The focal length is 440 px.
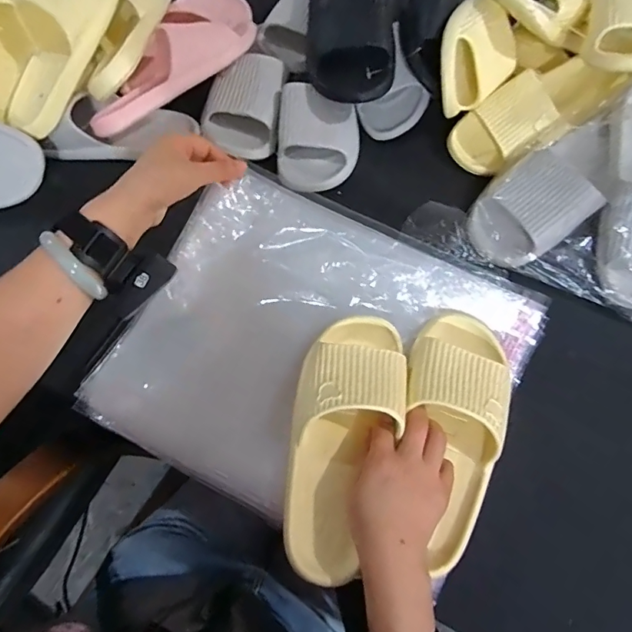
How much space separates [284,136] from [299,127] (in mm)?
23

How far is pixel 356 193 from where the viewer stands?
2.014ft

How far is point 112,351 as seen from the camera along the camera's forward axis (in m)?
0.463

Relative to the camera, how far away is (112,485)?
3.767 feet

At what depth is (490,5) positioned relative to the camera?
0.582 meters

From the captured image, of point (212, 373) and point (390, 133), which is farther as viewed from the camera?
point (390, 133)

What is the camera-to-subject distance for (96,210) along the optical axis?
381mm

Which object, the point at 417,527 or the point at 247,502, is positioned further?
the point at 247,502

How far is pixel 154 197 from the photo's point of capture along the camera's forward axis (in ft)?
1.315

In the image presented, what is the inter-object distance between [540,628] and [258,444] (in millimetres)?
1062

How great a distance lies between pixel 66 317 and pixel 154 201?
0.413ft

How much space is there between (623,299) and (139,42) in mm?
684

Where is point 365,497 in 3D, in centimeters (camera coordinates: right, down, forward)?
(4.1, 15.0, 36.5)

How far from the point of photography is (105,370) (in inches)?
17.99

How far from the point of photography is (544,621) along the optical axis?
1053 millimetres

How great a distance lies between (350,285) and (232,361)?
5.99 inches

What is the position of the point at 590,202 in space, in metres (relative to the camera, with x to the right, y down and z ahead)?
(0.320, -0.132, 0.520)

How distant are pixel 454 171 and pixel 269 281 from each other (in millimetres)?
322

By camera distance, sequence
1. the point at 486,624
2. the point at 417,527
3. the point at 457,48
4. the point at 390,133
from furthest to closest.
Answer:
1. the point at 486,624
2. the point at 390,133
3. the point at 457,48
4. the point at 417,527

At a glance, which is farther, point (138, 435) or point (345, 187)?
point (345, 187)

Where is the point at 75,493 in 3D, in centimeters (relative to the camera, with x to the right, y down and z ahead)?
(-43.6, 32.2, 80.1)

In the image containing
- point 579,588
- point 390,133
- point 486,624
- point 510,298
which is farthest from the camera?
point 486,624

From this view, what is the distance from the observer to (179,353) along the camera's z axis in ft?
1.565
